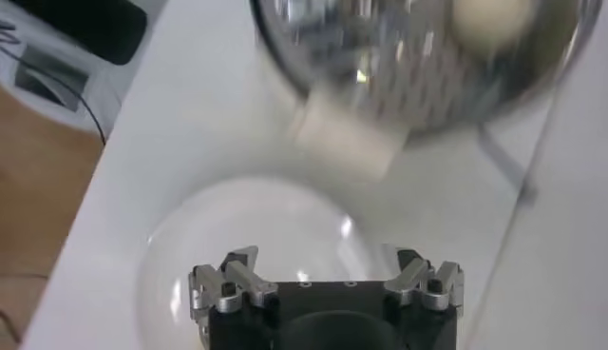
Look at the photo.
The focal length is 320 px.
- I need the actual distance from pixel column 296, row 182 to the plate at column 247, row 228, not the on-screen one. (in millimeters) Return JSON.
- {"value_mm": 90}
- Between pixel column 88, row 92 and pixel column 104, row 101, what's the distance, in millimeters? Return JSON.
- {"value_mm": 47}
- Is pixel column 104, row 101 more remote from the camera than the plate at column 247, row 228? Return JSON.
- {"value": true}
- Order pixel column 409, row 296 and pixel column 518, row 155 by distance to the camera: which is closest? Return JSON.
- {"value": "pixel column 409, row 296"}
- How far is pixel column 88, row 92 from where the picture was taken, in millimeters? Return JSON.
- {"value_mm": 858}
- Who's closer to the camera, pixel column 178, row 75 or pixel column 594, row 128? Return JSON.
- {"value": "pixel column 178, row 75"}
